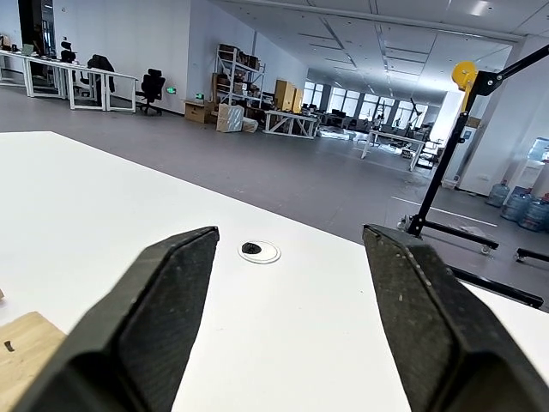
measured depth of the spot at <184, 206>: 0.454 m
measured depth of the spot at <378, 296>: 0.086 m
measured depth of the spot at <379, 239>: 0.086 m
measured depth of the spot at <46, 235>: 0.315 m
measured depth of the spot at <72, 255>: 0.291 m
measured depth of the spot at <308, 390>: 0.201 m
